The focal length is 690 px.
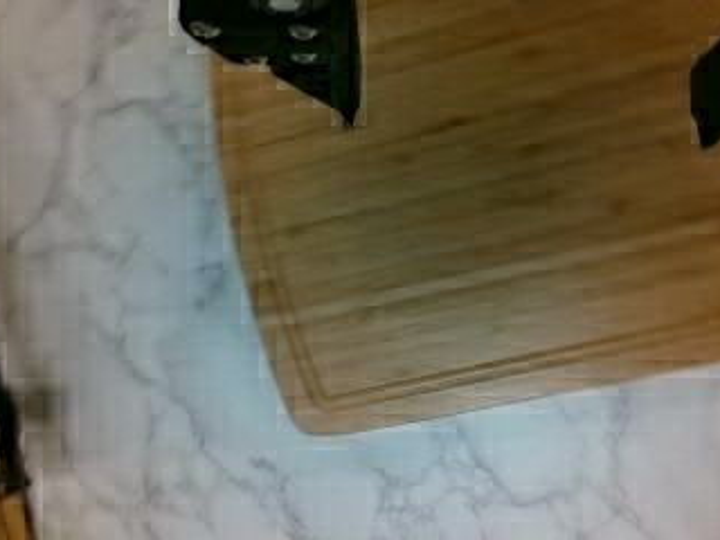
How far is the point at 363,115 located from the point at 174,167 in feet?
0.43

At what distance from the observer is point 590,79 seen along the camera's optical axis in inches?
16.26

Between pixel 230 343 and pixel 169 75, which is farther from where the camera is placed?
pixel 169 75

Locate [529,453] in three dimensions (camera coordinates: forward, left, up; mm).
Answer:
(398, -98, -106)

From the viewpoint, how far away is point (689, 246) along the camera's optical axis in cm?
39.0

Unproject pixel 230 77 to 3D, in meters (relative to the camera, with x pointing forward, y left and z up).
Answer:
(0.447, 0.083, 0.123)

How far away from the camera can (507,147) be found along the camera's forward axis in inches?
16.32

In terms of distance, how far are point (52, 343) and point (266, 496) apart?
17.1cm

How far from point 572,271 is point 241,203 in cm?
20.4

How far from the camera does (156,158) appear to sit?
46.5cm

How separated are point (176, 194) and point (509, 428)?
25.7 cm

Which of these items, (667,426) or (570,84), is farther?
(570,84)

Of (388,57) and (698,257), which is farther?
(388,57)

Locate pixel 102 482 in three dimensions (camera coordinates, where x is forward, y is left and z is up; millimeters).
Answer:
(439, 159, -131)

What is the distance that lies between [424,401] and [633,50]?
244 millimetres

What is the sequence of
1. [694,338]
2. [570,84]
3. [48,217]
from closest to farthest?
[694,338]
[570,84]
[48,217]

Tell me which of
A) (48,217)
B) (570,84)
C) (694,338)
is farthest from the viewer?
(48,217)

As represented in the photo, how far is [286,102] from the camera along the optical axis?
43.9cm

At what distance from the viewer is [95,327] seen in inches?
17.90

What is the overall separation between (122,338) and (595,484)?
0.30 metres

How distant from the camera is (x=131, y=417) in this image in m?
0.44

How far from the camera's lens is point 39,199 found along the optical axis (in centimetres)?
47.4

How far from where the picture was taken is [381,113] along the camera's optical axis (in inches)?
16.88
